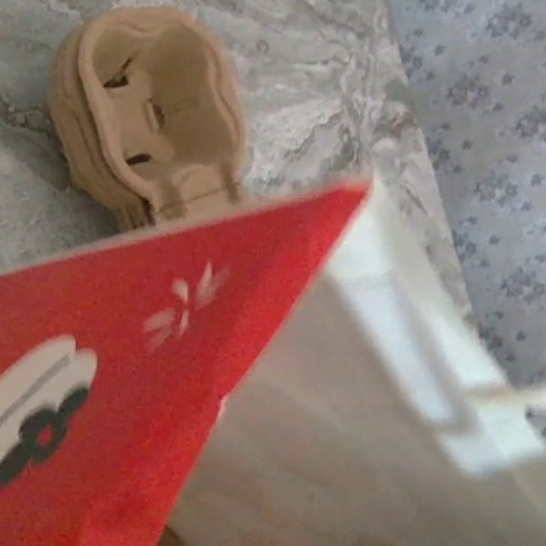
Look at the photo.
1. Which direction, left or right, aligns the end effector with the tan pulp holder seen at [155, 115]?
Left
2. How far in front of the tool tip does the tan pulp holder seen at [155, 115] sit along the approach axis, ignoring sideways offset?
About 30.5 centimeters
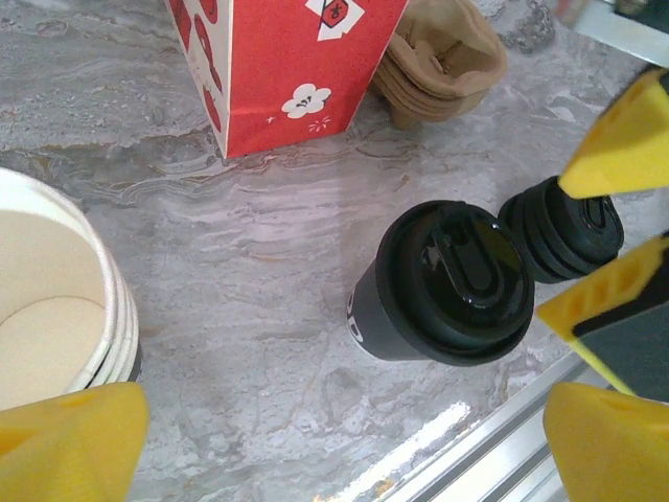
3. Which direction, left or right, aligns the end effector with the red-and-white paper bag seen at [283, 63]?
Left
4. How far in front of the tool tip does the red-and-white paper bag seen at [283, 63] sit along the approach axis, ignoring sideways offset?
About 20.4 centimeters
